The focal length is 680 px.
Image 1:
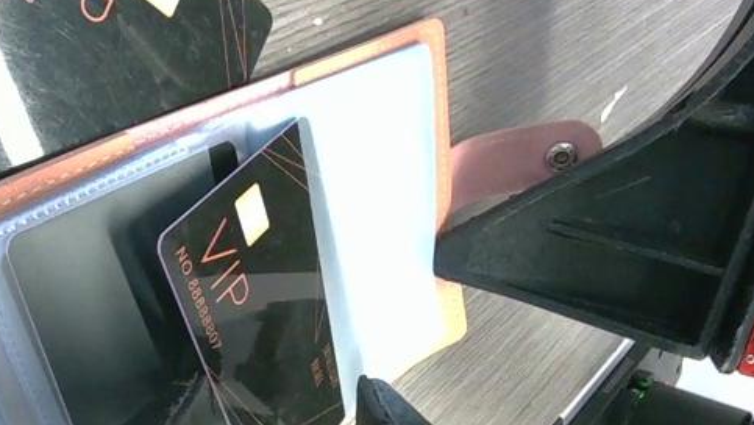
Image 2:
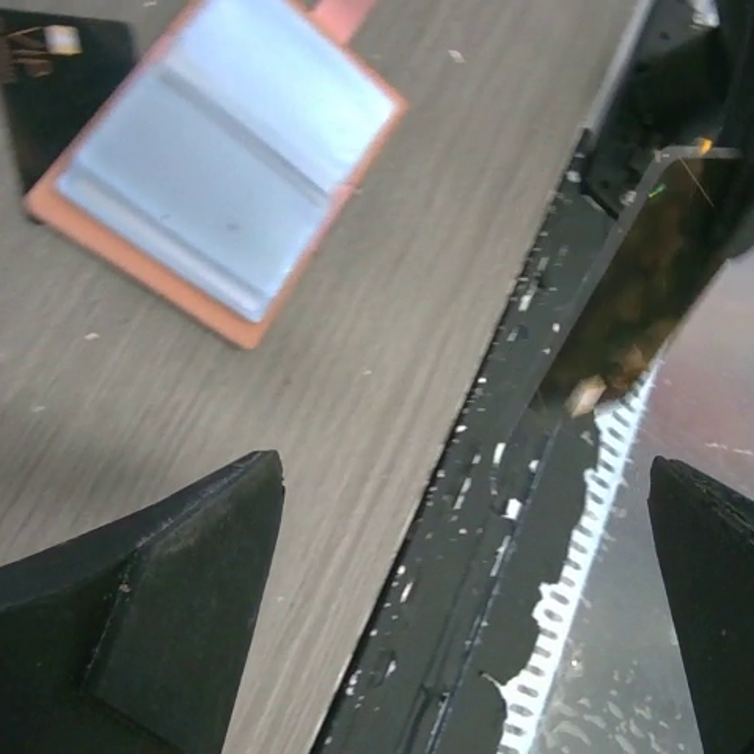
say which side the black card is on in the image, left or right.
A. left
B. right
A
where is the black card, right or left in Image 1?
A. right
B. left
B
